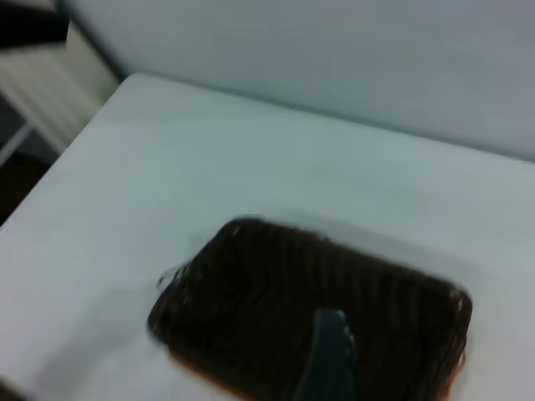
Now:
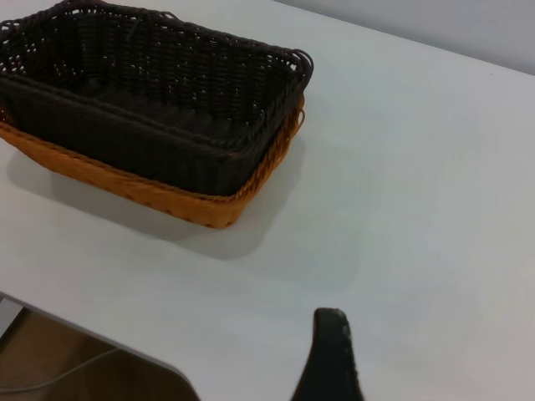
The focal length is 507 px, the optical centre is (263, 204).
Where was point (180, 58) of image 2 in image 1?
[329, 273]
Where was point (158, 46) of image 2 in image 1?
[309, 262]
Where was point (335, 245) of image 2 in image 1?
out of view
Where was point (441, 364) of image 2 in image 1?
out of view
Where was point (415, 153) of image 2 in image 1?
out of view
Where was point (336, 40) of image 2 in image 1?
[502, 198]
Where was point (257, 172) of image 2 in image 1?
out of view
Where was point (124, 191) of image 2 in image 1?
out of view
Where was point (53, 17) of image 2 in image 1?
[217, 247]
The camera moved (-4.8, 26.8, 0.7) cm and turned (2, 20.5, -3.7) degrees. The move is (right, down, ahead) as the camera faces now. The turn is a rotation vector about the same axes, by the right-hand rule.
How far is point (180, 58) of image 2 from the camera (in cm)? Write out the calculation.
In image 1: (329, 273)
Lens distortion: small
With the camera's turn undone = (329, 273) rotated by (-2, -20.5, 3.7) degrees = (140, 291)
Parallax in y = 291 - 58 = 233 px
Pixels from centre = 291 - 204 = 87 px
Depth = (focal length × move down - pixels from centre × move ahead) / parallax = (507 × 26.8 - 87 × 0.7) / 233 = (13587.6 - 60.9) / 233 = 13526.7 / 233 = 58.1 cm
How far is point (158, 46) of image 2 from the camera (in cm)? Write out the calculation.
In image 1: (309, 262)
Lens distortion: small
With the camera's turn undone = (309, 262) rotated by (-2, -20.5, 3.7) degrees = (119, 279)
Parallax in y = 279 - 46 = 233 px
Pixels from centre = 279 - 204 = 75 px
Depth = (focal length × move down - pixels from centre × move ahead) / parallax = (507 × 26.8 - 75 × 0.7) / 233 = (13587.6 - 52.5) / 233 = 13535.1 / 233 = 58.1 cm
